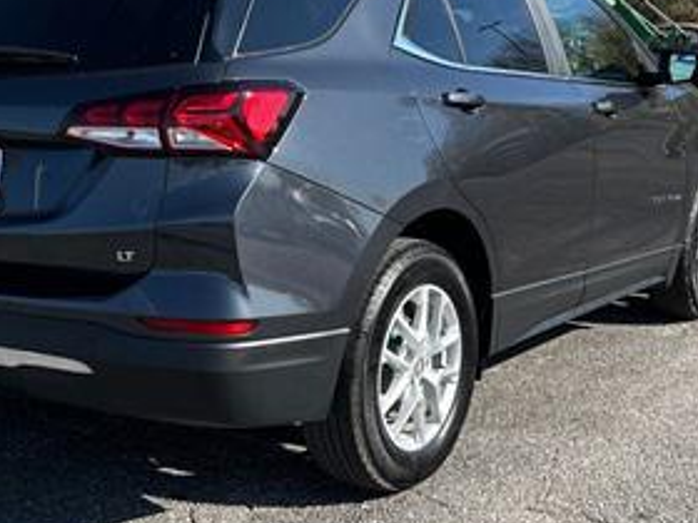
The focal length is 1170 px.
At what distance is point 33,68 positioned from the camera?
3191 millimetres

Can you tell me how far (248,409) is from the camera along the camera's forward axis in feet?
10.3

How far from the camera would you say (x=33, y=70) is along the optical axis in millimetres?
3185

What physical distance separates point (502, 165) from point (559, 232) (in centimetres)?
54

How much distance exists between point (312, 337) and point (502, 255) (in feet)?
3.41

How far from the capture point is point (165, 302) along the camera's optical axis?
9.90 ft

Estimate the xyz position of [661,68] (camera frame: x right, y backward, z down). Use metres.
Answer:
(1.39, -5.25, -0.86)

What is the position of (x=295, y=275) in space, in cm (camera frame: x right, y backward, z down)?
(-15, -316, 4)

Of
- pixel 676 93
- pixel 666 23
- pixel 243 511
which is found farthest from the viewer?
pixel 666 23

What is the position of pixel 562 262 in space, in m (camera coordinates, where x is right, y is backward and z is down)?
(0.80, -4.45, 0.00)

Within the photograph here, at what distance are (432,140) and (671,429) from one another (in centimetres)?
156

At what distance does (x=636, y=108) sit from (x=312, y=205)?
232 cm

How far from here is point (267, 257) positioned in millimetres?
3088

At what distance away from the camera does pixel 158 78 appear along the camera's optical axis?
3.03 metres

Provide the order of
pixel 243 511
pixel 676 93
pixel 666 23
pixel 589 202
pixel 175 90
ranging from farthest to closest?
pixel 666 23, pixel 676 93, pixel 589 202, pixel 243 511, pixel 175 90

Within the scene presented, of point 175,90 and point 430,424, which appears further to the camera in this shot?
point 430,424

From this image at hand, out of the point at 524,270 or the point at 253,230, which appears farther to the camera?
the point at 524,270

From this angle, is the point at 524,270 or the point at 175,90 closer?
the point at 175,90

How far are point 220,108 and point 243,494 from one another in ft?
4.39

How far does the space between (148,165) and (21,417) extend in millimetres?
1701

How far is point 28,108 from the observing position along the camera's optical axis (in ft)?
10.2

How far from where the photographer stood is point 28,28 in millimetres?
3309

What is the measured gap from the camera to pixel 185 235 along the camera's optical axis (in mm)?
2999
